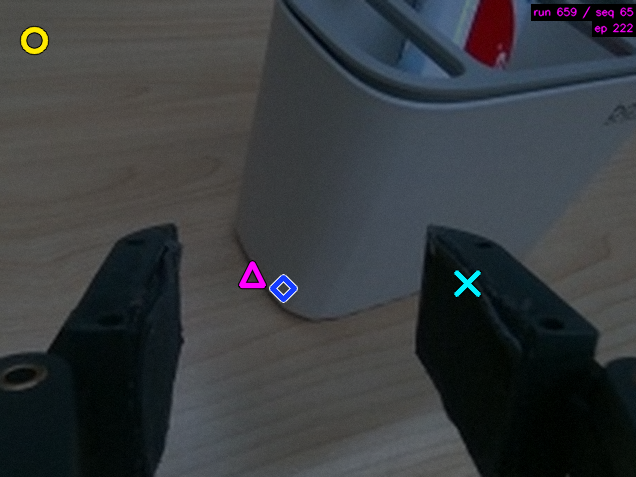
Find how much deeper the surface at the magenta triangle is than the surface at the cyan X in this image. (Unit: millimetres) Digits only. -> 165
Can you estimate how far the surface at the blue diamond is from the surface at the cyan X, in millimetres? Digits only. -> 151
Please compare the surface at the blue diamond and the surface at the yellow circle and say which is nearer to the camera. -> surface at the blue diamond
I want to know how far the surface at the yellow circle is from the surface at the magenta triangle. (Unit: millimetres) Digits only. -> 194
